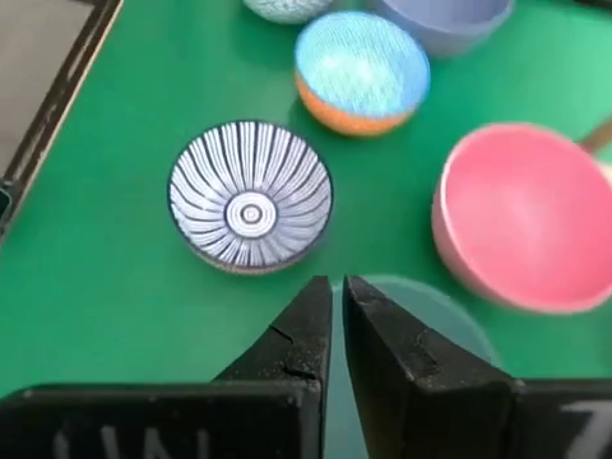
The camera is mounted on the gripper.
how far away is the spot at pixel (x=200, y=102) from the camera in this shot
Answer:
0.383 m
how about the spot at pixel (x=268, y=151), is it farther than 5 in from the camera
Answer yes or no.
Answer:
yes
